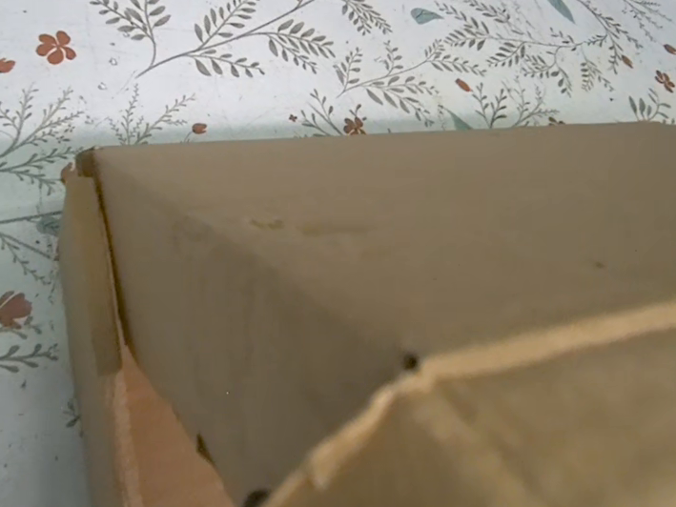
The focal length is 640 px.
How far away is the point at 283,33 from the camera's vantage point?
0.318m

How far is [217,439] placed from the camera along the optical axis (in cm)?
11.6

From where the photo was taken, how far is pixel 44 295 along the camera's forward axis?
218 millimetres

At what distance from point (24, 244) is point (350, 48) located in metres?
0.193

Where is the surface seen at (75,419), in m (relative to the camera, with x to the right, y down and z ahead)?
(-0.086, 0.049, 0.208)

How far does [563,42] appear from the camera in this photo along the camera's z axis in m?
0.425

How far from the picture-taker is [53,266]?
0.223 m

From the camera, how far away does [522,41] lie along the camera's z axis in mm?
405

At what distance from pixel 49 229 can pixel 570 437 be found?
0.208 m

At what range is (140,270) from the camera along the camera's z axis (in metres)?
0.149

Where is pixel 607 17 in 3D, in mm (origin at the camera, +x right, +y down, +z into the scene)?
(190, -160, 463)

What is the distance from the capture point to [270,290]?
9.2 cm

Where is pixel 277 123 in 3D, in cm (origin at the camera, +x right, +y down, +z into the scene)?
(-2.9, -5.8, 29.3)

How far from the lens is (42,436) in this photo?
0.202 metres
